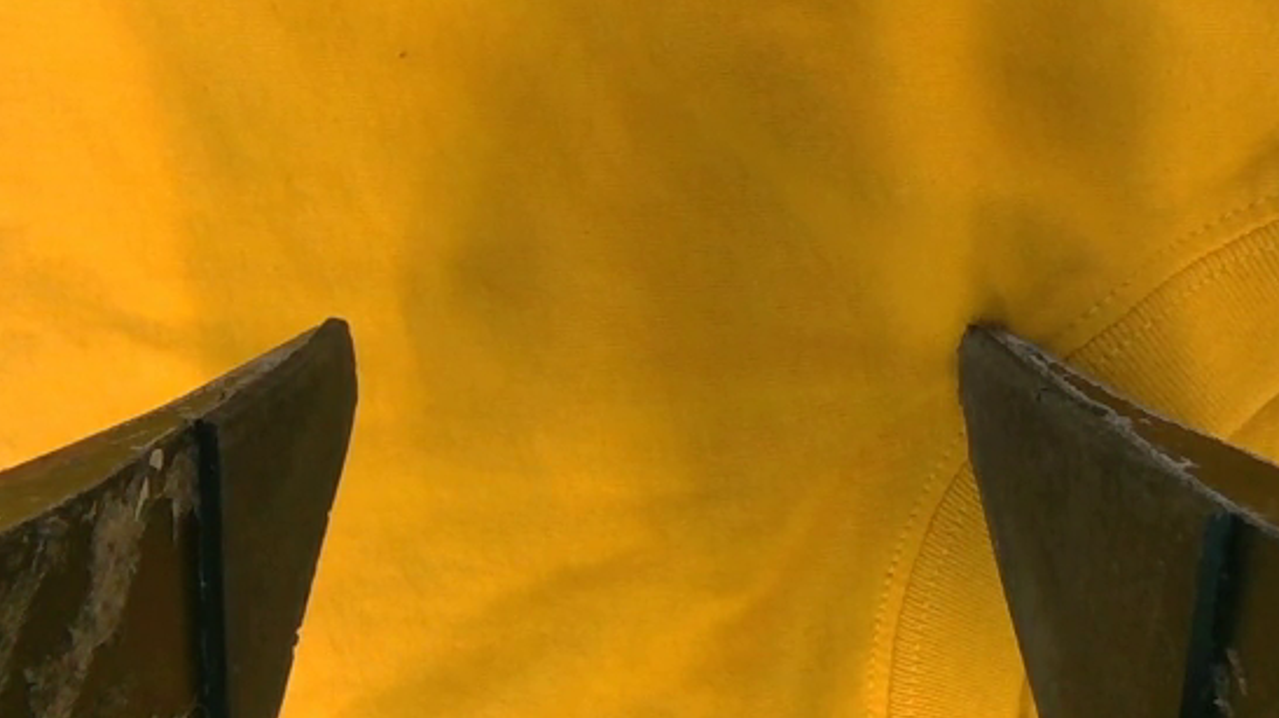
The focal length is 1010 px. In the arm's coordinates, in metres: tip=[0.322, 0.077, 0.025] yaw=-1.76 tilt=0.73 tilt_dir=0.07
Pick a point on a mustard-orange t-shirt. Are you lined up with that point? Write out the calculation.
Mustard-orange t-shirt: at (651, 17)
Where the gripper would land, going straight down: (675, 326)
Gap right in the picture ≈ -0.003 m
Gap up in the picture ≈ 0.048 m
Picture right, in the arm's axes = (cos(yaw), sin(yaw)) = (cos(-1.76), sin(-1.76)) = (-0.188, -0.982)
Picture up, in the arm's axes = (-sin(yaw), cos(yaw)) = (0.982, -0.188)
Move = gap right · picture right + gap up · picture up = -0.003 · (-0.188, -0.982) + 0.048 · (0.982, -0.188) = (0.048, -0.006) m
New position = tip + move = (0.322, 0.077) + (0.048, -0.006) = (0.370, 0.071) m
Length of the move = √(0.048² + (-0.006)²) = 0.048 m
Lined up (within 0.02 m)? 0.048 ≥ 0.02, so no
